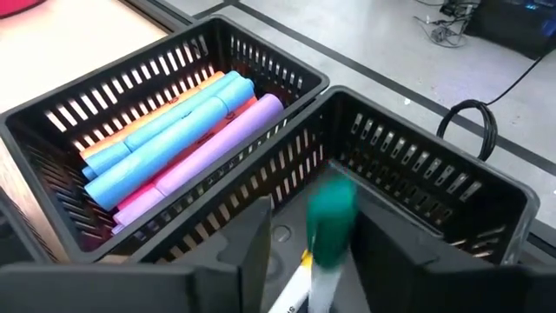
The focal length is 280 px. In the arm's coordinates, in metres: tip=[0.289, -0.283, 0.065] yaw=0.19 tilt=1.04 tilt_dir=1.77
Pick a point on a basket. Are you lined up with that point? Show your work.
Basket: at (452, 188)
Where the gripper would land, going straight down: (299, 258)
Error right in the image ≈ 0.080 m
Error up in the image ≈ 0.025 m
Image right, in the arm's axes = (cos(yaw), sin(yaw)) = (cos(0.19), sin(0.19)) = (0.982, 0.189)
Image up, in the arm's axes = (-sin(yaw), cos(yaw)) = (-0.189, 0.982)
Move = error right * image right + error up * image up = 0.080 * (0.982, 0.189) + 0.025 * (-0.189, 0.982) = (0.074, 0.040) m
Target = tip + move = (0.289, -0.283) + (0.074, 0.040) = (0.363, -0.243) m
Distance to move = sqrt(0.074^2 + 0.040^2) = 0.084 m
Lined up (within 0.02 m)? 0.084 >= 0.02, so no
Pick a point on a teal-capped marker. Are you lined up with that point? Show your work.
Teal-capped marker: at (328, 228)
Where the gripper would land, going straight down: (299, 258)
Error right in the image ≈ 0.007 m
Error up in the image ≈ -0.013 m (measured in the arm's xy plane; from this camera angle, the point appears above the landing spot)
Image right, in the arm's axes = (cos(yaw), sin(yaw)) = (cos(0.19), sin(0.19)) = (0.982, 0.189)
Image up, in the arm's axes = (-sin(yaw), cos(yaw)) = (-0.189, 0.982)
Move = error right * image right + error up * image up = 0.007 * (0.982, 0.189) + (-0.013) * (-0.189, 0.982) = (0.009, -0.011) m
Target = tip + move = (0.289, -0.283) + (0.009, -0.011) = (0.298, -0.294) m
Distance to move = sqrt(0.009^2 + (-0.011)^2) = 0.014 m
Lined up (within 0.02 m)? 0.014 < 0.02, so yes
